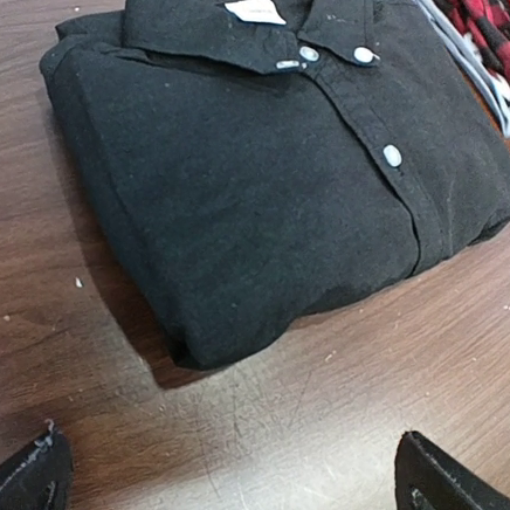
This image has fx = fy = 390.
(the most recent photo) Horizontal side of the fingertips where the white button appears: right
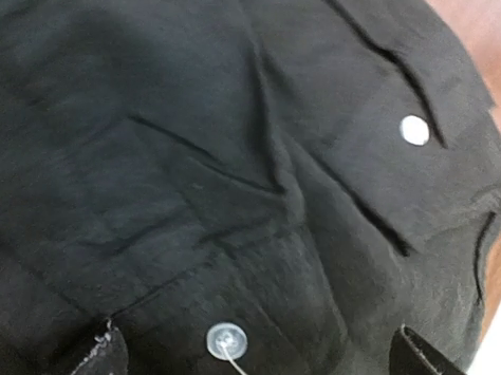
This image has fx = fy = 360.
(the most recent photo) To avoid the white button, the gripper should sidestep left.
